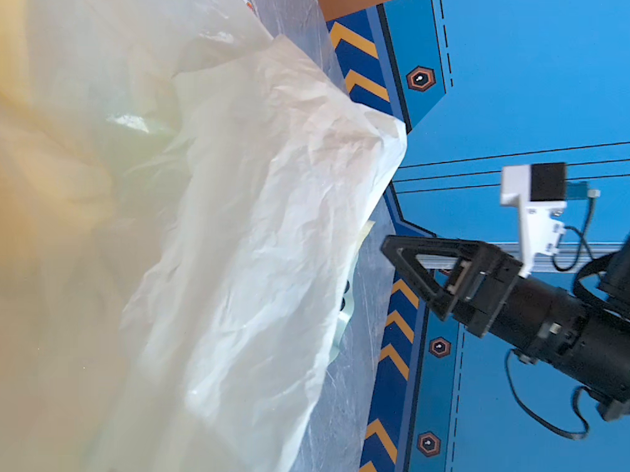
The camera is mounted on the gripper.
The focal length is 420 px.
Kindly provide the distance between point <607, 281> and point <433, 331>. (Unit: mm) -> Estimated: 649 mm.
Where along the depth axis is point <433, 331>, counting from the camera? (Unit: mm) -> It's about 999 mm away.
Depth order question: does point <503, 84> come after point <607, 281> going away from the camera? Answer yes or no. -> yes
What distance separates point <452, 67> from point <490, 40>? (Unit: mm) -> Close to 60 mm.
In three-dimensional space, how far apart are point <503, 84> and point <488, 92>? (Unit: mm) -> approx 22 mm
